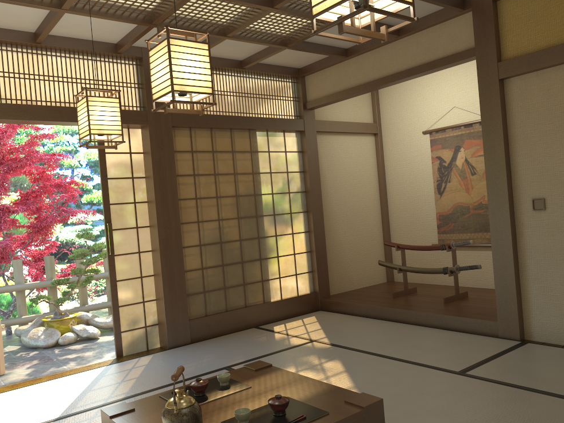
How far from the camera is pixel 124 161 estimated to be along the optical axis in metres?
5.04

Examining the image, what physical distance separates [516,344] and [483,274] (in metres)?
1.97

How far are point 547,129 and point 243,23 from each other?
2668mm

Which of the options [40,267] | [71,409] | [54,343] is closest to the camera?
[71,409]

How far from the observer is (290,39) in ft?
16.6

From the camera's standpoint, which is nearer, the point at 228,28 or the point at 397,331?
the point at 228,28

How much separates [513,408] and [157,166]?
145 inches

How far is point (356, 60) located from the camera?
5.63m

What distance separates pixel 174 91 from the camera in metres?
2.31

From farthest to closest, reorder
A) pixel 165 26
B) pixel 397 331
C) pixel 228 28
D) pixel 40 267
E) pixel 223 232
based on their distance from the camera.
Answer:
pixel 40 267, pixel 223 232, pixel 397 331, pixel 228 28, pixel 165 26

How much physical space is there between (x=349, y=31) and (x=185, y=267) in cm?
413

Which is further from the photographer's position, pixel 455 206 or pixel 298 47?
pixel 455 206

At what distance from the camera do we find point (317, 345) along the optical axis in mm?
4704

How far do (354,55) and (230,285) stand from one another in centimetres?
287

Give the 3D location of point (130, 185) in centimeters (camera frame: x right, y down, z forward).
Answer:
(-151, -26, 507)

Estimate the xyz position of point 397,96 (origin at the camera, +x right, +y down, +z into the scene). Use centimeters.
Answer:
(157, -156, 691)

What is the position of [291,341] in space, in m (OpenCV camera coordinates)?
(0.09, 1.26, 4.90)

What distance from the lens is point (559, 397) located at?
3.10m

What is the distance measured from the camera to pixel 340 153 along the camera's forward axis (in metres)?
6.74

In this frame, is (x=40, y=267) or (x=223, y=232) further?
(x=40, y=267)

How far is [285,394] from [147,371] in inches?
83.7

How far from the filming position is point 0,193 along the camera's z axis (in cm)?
721

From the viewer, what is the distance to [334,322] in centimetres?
556
